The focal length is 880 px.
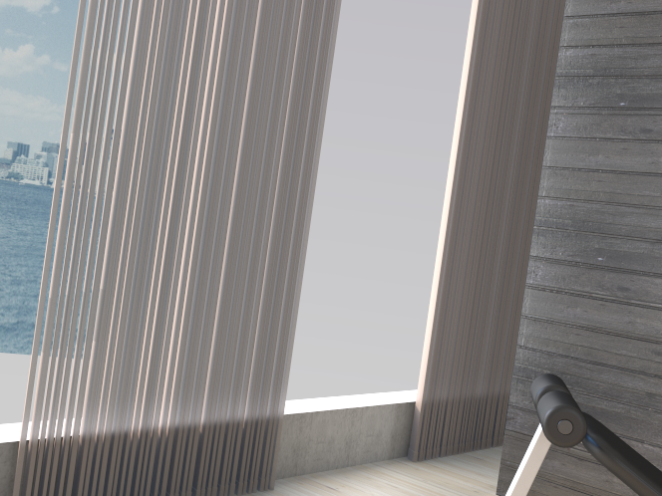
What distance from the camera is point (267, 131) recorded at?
10.3ft

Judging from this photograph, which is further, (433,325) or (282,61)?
(433,325)

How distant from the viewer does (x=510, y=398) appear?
147 inches

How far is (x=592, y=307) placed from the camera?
3.53 meters

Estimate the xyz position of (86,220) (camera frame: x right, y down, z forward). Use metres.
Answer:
(-0.73, -0.08, 2.60)

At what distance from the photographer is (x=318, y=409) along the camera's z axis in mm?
3669

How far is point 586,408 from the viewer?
3516 mm

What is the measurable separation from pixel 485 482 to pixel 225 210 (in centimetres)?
179

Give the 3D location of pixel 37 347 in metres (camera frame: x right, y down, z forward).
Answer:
(-0.84, 0.28, 2.53)

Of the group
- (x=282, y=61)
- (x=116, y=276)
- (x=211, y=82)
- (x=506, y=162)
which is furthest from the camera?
(x=506, y=162)

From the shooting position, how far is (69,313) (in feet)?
8.50

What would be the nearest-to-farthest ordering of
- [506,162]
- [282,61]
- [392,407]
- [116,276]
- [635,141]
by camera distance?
[116,276] < [282,61] < [635,141] < [392,407] < [506,162]

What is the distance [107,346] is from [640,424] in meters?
2.01

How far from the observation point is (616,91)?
139 inches

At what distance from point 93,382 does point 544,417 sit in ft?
4.97

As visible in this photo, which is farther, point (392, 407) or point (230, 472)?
point (392, 407)

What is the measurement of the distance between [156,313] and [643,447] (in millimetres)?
1889

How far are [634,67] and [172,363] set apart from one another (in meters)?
2.11

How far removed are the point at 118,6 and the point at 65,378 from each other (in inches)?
43.9

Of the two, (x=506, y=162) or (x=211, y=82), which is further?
(x=506, y=162)

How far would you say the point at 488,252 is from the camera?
4.35 m

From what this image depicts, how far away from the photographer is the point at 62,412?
8.59ft

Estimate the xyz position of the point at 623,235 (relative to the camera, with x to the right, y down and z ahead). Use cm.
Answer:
(114, -5, 347)
